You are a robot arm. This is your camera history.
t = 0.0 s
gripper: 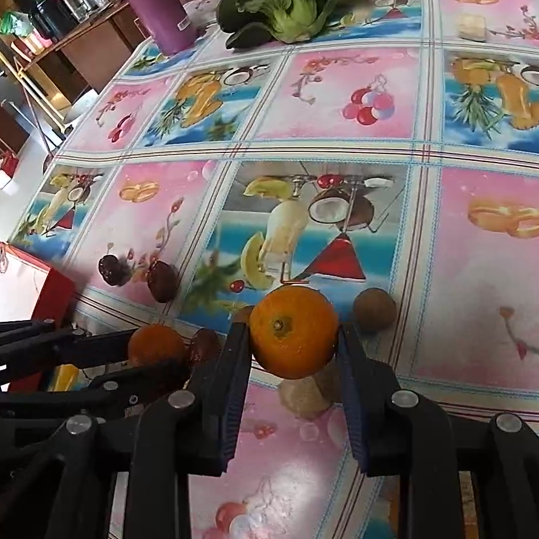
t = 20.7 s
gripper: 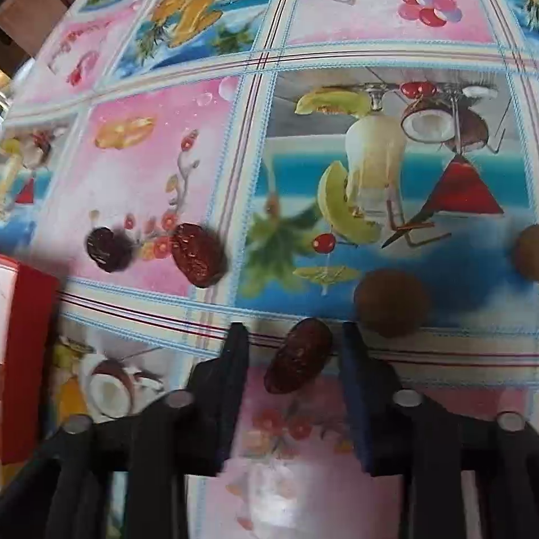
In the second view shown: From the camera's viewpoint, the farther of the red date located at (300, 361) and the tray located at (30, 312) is the tray.
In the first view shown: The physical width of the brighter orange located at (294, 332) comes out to 3 centimetres.
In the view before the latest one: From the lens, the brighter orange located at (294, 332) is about 11 centimetres away.
